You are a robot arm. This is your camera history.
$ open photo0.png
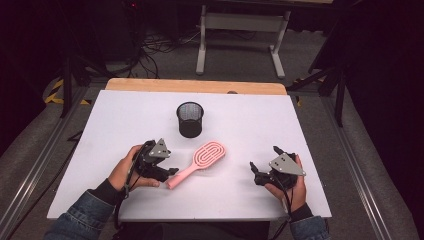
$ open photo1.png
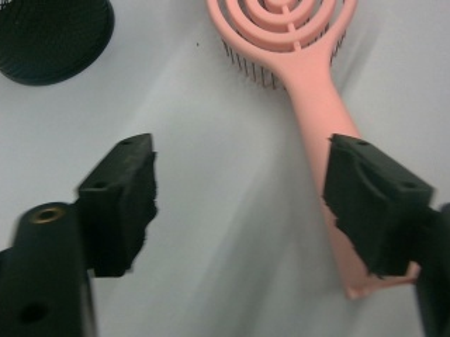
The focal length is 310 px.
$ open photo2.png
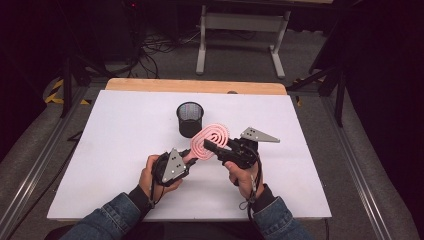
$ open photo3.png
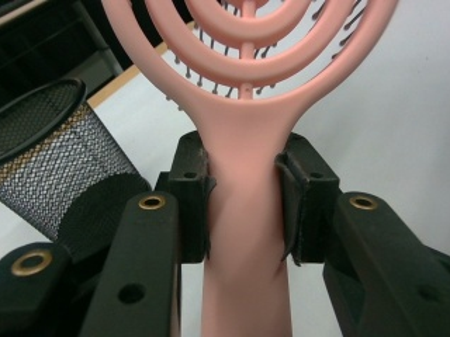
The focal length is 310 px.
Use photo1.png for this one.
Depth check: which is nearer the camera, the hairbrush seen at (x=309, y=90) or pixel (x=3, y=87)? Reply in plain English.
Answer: Closer: the hairbrush seen at (x=309, y=90)
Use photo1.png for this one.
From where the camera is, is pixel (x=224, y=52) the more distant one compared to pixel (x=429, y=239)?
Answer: Yes.
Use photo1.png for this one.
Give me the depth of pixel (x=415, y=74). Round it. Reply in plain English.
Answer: The depth is 6 inches.
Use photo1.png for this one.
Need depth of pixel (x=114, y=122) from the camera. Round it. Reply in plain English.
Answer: Looks like 7 inches.
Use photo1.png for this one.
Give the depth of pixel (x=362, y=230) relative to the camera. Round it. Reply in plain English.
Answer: It's roughly 3 inches from the lens.
